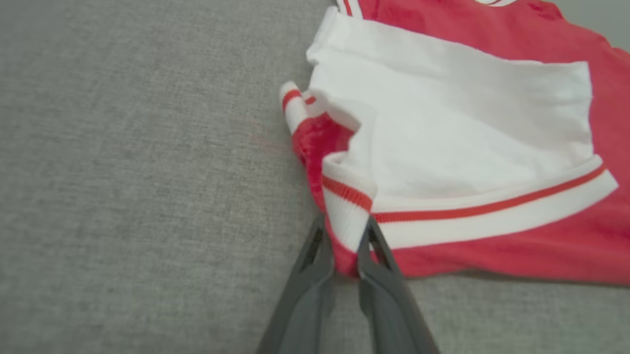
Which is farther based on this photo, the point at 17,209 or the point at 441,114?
the point at 441,114

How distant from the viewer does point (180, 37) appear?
16.4cm

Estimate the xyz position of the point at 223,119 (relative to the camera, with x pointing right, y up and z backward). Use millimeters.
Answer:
(-37, 23, -137)

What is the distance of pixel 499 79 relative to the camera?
16.5cm

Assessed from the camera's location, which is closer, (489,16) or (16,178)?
(16,178)

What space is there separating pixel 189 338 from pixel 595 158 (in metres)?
0.19

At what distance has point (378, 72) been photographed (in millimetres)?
167

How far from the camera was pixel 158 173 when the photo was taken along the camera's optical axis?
0.12 metres

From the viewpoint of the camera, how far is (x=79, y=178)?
4.48 inches

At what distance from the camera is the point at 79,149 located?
120mm

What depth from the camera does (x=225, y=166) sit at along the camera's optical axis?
12.4 cm

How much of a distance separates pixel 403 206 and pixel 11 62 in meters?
0.17

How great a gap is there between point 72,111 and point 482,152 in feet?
0.56

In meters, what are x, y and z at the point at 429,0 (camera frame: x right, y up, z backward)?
(0.085, 0.131, -0.232)

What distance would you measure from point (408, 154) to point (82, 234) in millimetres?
121

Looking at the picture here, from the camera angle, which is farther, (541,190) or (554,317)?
(541,190)

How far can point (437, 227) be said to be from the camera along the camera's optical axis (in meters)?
0.12

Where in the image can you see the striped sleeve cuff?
(345, 205)
